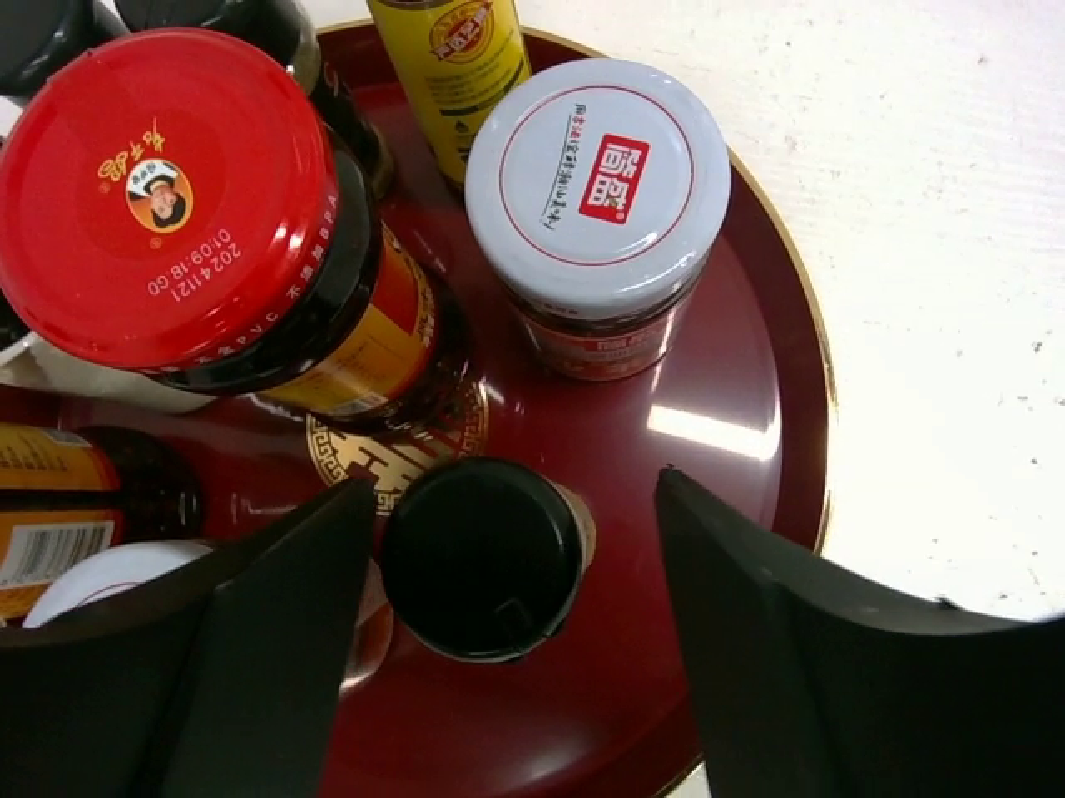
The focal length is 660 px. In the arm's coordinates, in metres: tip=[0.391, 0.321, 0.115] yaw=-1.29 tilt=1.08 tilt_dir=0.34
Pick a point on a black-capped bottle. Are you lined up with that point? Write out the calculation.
Black-capped bottle: at (480, 557)
Going straight down, the gripper lands at: (513, 489)
Offset right in the image ≈ -0.004 m
Offset up in the image ≈ -0.014 m
Image right, in the arm's axes = (cos(yaw), sin(yaw)) = (cos(-1.29), sin(-1.29)) = (0.277, -0.961)
Image up, in the arm's axes = (-sin(yaw), cos(yaw)) = (0.961, 0.277)
Move = offset right × image right + offset up × image up = -0.004 × (0.277, -0.961) + (-0.014) × (0.961, 0.277) = (-0.015, 0.000) m
Target = tip + move = (0.391, 0.321) + (-0.015, 0.000) = (0.376, 0.321) m
Length of the move = √((-0.015)² + 0.000²) = 0.015 m
Lined up (within 0.02 m)? 0.015 < 0.02, so yes
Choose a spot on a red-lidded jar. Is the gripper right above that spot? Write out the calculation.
Red-lidded jar: at (168, 190)
Going straight down, the gripper lands at: (513, 489)
Offset right in the image ≈ -0.054 m
Offset up in the image ≈ 0.051 m
Image right, in the arm's axes = (cos(yaw), sin(yaw)) = (cos(-1.29), sin(-1.29)) = (0.277, -0.961)
Image up, in the arm's axes = (-sin(yaw), cos(yaw)) = (0.961, 0.277)
Move = offset right × image right + offset up × image up = -0.054 × (0.277, -0.961) + 0.051 × (0.961, 0.277) = (0.034, 0.066) m
Target = tip + move = (0.391, 0.321) + (0.034, 0.066) = (0.425, 0.387) m
Length of the move = √(0.034² + 0.066²) = 0.074 m
Lined up (within 0.02 m)? 0.074 ≥ 0.02, so no
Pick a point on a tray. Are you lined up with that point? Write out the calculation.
Tray: at (733, 433)
Going straight down, the gripper lands at: (513, 489)
Offset right in the image ≈ 0.064 m
Offset up in the image ≈ 0.025 m
Image right, in the arm's axes = (cos(yaw), sin(yaw)) = (cos(-1.29), sin(-1.29)) = (0.277, -0.961)
Image up, in the arm's axes = (-sin(yaw), cos(yaw)) = (0.961, 0.277)
Move = offset right × image right + offset up × image up = 0.064 × (0.277, -0.961) + 0.025 × (0.961, 0.277) = (0.042, -0.055) m
Target = tip + move = (0.391, 0.321) + (0.042, -0.055) = (0.433, 0.266) m
Length of the move = √(0.042² + (-0.055)²) = 0.069 m
Lined up (within 0.02 m)? 0.069 ≥ 0.02, so no
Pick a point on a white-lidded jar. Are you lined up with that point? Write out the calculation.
White-lidded jar: at (598, 175)
Going straight down, the gripper lands at: (513, 489)
Offset right in the image ≈ 0.022 m
Offset up in the image ≈ 0.071 m
Image right, in the arm's axes = (cos(yaw), sin(yaw)) = (cos(-1.29), sin(-1.29)) = (0.277, -0.961)
Image up, in the arm's axes = (-sin(yaw), cos(yaw)) = (0.961, 0.277)
Move = offset right × image right + offset up × image up = 0.022 × (0.277, -0.961) + 0.071 × (0.961, 0.277) = (0.074, -0.001) m
Target = tip + move = (0.391, 0.321) + (0.074, -0.001) = (0.465, 0.320) m
Length of the move = √(0.074² + (-0.001)²) = 0.074 m
Lined up (within 0.02 m)? 0.074 ≥ 0.02, so no
